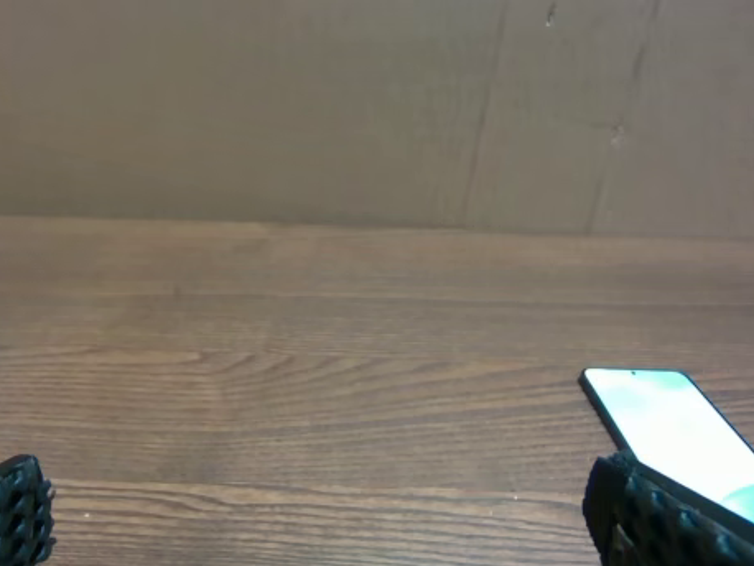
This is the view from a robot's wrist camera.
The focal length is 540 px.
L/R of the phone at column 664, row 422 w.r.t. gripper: right
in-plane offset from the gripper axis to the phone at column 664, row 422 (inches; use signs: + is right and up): 9, -6
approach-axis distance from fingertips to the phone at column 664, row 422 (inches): 8
